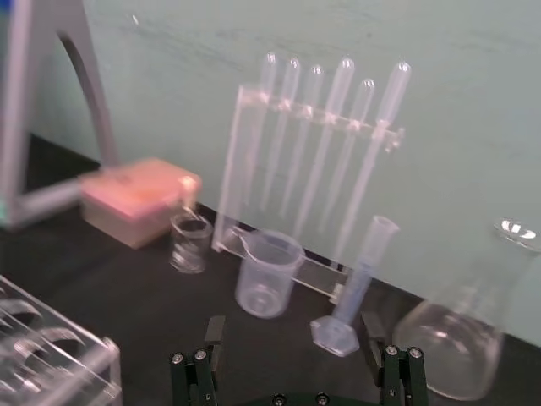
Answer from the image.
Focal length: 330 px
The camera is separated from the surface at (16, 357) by 9.1 inches.
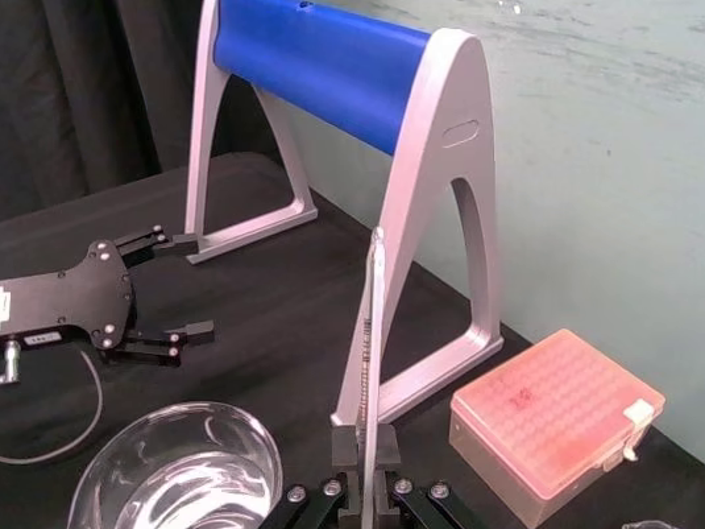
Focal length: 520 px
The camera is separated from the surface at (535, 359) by 14.8 inches.
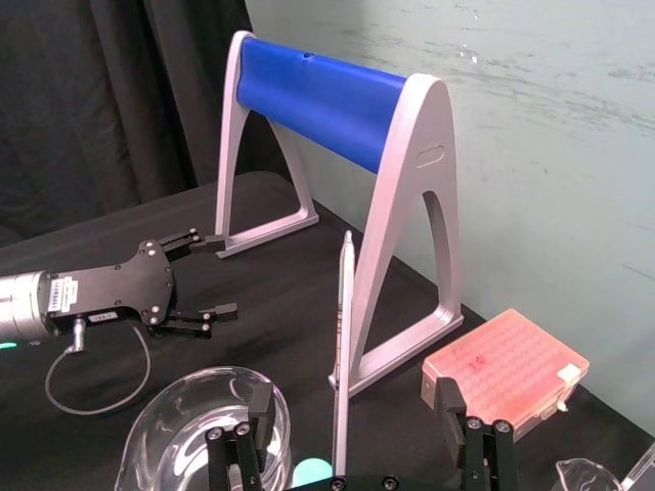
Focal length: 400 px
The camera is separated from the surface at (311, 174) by 49.3 inches.
